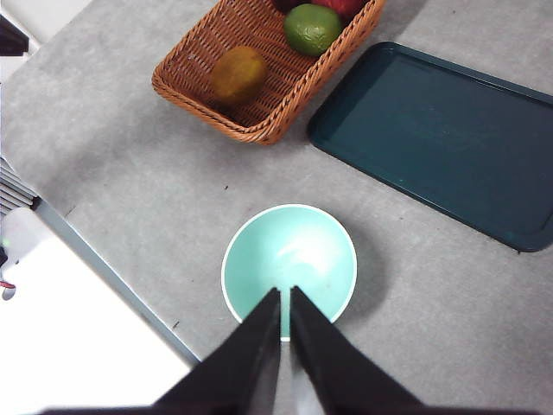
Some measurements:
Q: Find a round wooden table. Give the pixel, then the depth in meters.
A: not in this picture
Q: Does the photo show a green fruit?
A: yes
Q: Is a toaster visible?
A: no
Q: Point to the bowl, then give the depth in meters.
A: [289, 254], 0.398 metres
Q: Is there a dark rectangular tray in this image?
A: yes
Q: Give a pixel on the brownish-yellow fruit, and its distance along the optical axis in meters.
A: [238, 73], 0.452 metres
